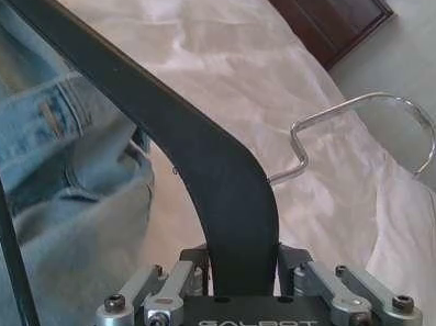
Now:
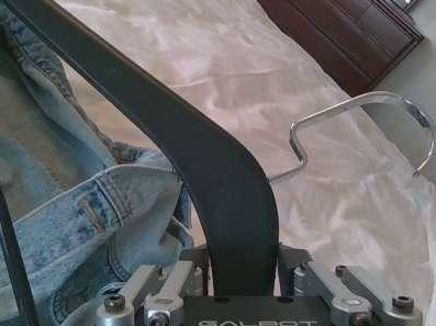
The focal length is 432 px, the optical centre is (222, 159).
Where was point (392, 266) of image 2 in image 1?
[341, 214]
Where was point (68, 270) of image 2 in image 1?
[24, 172]
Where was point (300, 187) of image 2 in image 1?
[260, 134]
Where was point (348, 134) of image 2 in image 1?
[311, 94]
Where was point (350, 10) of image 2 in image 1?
out of view
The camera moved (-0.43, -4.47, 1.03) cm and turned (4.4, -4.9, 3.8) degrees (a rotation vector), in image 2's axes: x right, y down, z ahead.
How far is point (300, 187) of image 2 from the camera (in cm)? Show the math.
Match in image 1: (260, 134)
Lens distortion: small
Without the rotation = (260, 134) rotated by (-4.4, 4.9, -3.8) degrees = (297, 163)
Shift in y = 163 − 187 = -24 px
Pixels from centre = 163 − 159 = 4 px
Depth = (focal length × move down − pixels from centre × move ahead) ÷ shift = (432 × (-4.47) − 4 × 1.03) ÷ (-24) = (-1931.04 − 4.12) ÷ (-24) = -1935.16 ÷ (-24) = 80.6 cm
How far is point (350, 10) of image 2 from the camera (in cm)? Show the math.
Match in image 1: out of view, so can't triangulate
Estimated depth ≈ 288.4 cm
